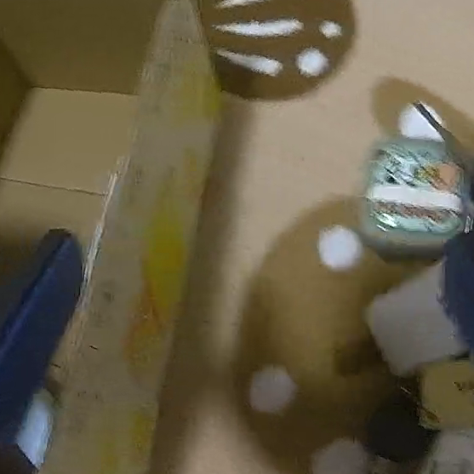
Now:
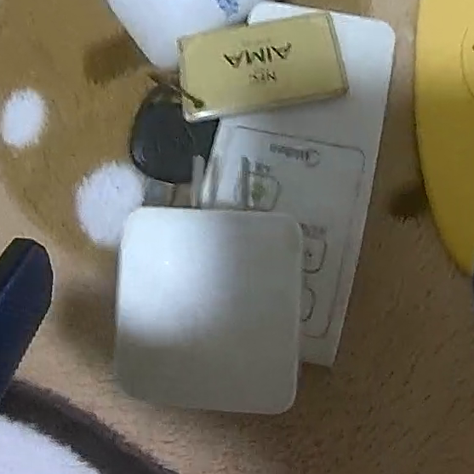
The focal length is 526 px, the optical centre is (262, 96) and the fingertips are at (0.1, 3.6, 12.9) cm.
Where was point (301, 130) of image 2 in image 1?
out of view
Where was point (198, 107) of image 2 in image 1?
[432, 419]
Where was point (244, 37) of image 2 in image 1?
[470, 370]
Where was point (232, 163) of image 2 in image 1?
[446, 458]
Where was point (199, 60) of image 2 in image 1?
[436, 384]
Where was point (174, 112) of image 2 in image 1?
[409, 417]
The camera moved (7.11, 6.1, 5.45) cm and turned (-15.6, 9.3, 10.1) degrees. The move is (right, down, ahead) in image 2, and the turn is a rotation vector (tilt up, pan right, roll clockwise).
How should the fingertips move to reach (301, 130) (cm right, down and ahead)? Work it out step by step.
Same point in image 1: out of view, so can't triangulate
Depth ≈ 15.0 cm
Right of the camera = (x - centre x) * depth / focal length = (301 - 262) * 15.0 / 526 = 1.1 cm
Down from the camera = (y - centre y) * depth / focal length = (130 - 96) * 15.0 / 526 = 1.0 cm
From the fingertips = (right, down, depth) - fingertips = (1.1, 1.0, 15.0) - (0.1, 3.6, 12.9) = (1.0, -2.6, 2.1) cm
If I closed now, would that point be between the fingertips? no
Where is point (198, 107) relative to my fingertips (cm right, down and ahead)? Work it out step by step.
Same point in image 1: (432, 419)
Lens distortion: too large to triangulate
Depth ≈ 15.2 cm
Right of the camera = (x - centre x) * depth / focal length = (198 - 262) * 15.2 / 526 = -1.8 cm
Down from the camera = (y - centre y) * depth / focal length = (107 - 96) * 15.2 / 526 = 0.3 cm
From the fingertips = (right, down, depth) - fingertips = (-1.8, 0.3, 15.2) - (0.1, 3.6, 12.9) = (-1.9, -3.3, 2.3) cm
If I closed now, would that point be between the fingertips? no
